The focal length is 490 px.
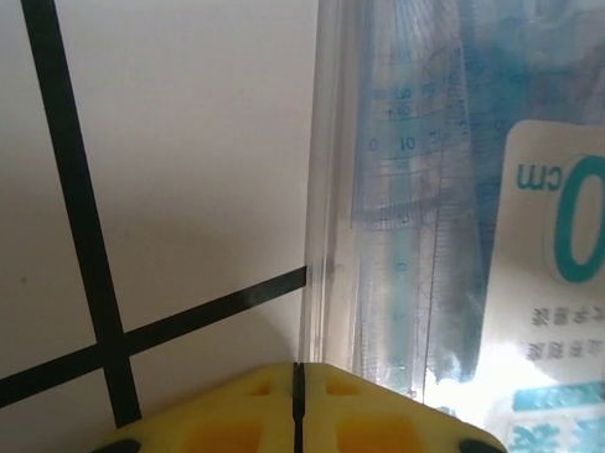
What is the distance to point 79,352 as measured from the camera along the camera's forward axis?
0.231 feet

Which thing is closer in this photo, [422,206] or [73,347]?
[73,347]

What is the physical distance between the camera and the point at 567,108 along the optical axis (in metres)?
0.118

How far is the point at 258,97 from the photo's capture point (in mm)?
80

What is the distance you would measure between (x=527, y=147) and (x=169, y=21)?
0.081m

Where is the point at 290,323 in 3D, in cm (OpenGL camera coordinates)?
(-0.2, -1.8, -9.3)

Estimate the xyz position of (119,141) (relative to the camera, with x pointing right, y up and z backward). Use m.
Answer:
(-0.026, 0.012, -0.068)

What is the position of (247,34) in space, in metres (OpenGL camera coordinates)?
(-0.009, 0.031, -0.077)

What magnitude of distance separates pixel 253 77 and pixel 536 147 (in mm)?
67

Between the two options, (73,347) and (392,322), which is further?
(392,322)

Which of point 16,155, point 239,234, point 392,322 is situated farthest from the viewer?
point 392,322

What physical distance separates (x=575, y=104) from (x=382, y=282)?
6.8 cm

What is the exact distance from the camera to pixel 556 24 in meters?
0.115

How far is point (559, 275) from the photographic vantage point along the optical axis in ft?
0.367

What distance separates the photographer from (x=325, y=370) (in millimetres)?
86

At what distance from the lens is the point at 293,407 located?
2.91 inches

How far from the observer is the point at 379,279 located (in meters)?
0.102

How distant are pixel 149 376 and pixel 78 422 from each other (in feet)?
0.038

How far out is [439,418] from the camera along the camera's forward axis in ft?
0.233

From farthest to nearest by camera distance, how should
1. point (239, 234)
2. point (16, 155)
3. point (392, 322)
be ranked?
point (392, 322), point (239, 234), point (16, 155)

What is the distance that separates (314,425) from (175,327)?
27 mm

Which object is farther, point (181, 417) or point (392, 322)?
point (392, 322)
